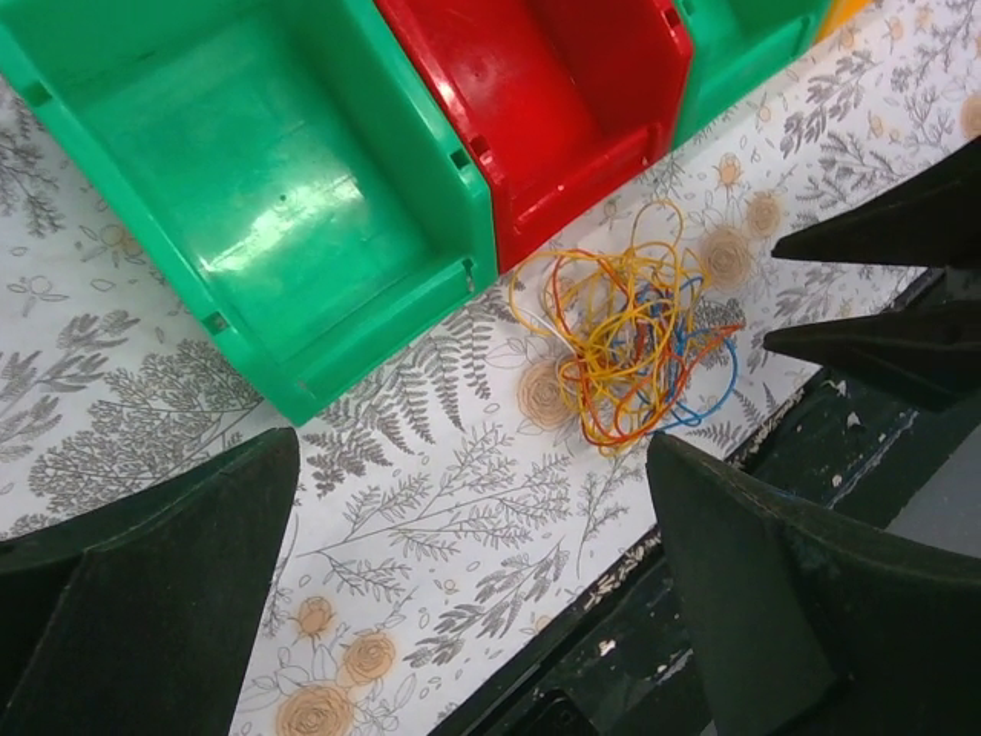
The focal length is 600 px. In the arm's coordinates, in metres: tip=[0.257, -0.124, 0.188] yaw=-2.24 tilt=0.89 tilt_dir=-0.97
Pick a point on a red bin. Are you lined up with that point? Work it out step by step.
Red bin: pixel (560, 92)
Where the gripper would land if lowered straight down: (360, 395)
Offset right in the image ≈ 0.107 m
Offset up in the image ≈ 0.166 m
Image right, in the arm's axes = (cos(yaw), sin(yaw)) = (cos(-2.24), sin(-2.24)) = (-0.620, -0.784)
Image up, in the arm's axes = (-sin(yaw), cos(yaw)) = (0.784, -0.620)
Move = offset right * image right + offset up * image up = 0.107 * (-0.620, -0.784) + 0.166 * (0.784, -0.620) = (0.064, -0.187) m
Goal = tip + move = (0.257, -0.124) + (0.064, -0.187) = (0.321, -0.311) m
Distance to move = sqrt(0.064^2 + (-0.187)^2) = 0.198 m
Lined up (within 0.02 m)? 0.198 >= 0.02, so no
